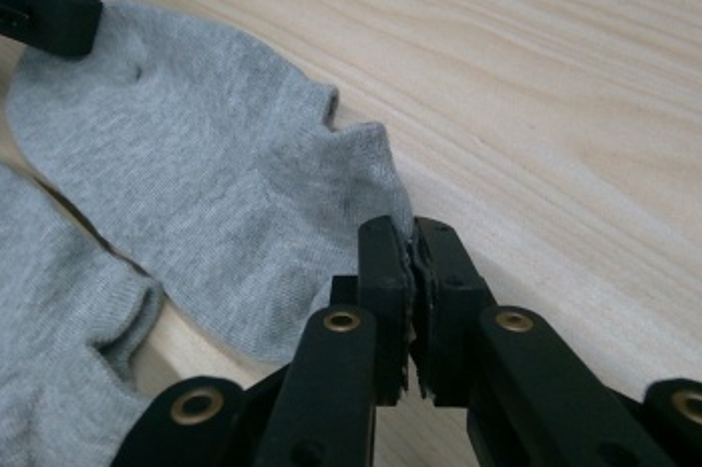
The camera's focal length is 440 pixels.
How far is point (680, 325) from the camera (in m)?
0.108
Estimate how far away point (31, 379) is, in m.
0.114
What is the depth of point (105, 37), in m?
0.155
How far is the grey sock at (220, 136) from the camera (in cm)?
13.2
